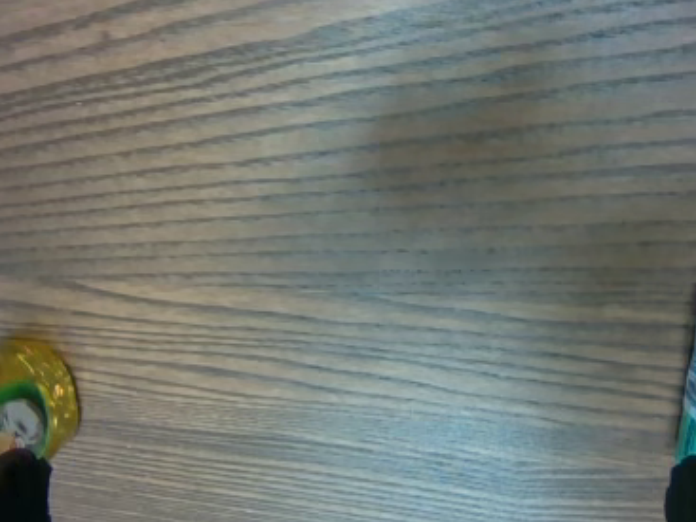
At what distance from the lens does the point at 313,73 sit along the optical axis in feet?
0.723

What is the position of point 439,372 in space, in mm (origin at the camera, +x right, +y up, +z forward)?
(37, -46, 249)

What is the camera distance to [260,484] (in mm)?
292

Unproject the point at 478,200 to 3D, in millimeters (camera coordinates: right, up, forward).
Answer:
(48, 22, 222)

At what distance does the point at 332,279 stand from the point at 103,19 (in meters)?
0.130

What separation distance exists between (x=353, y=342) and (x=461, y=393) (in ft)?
0.161

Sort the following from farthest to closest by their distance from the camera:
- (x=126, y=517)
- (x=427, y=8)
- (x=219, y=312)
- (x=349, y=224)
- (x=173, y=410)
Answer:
(x=126, y=517)
(x=173, y=410)
(x=219, y=312)
(x=349, y=224)
(x=427, y=8)

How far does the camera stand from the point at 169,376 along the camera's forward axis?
0.282m

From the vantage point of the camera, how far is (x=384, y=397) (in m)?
0.259

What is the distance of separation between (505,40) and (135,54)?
0.136 metres

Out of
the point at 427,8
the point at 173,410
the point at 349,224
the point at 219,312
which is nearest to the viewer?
the point at 427,8

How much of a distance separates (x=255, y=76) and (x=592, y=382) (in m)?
0.173

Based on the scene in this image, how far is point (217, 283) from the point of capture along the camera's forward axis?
0.852 feet

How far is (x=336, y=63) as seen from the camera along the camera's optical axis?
8.56 inches

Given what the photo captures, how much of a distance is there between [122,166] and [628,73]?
192 millimetres

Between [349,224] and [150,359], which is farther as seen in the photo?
[150,359]

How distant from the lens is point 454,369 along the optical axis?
247mm

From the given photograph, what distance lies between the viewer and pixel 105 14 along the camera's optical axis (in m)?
0.231

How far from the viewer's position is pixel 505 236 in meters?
0.224

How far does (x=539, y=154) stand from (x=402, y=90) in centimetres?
5.3

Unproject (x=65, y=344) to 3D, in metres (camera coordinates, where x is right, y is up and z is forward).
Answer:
(-0.130, -0.039, 0.290)

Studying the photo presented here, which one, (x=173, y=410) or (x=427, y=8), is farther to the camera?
(x=173, y=410)
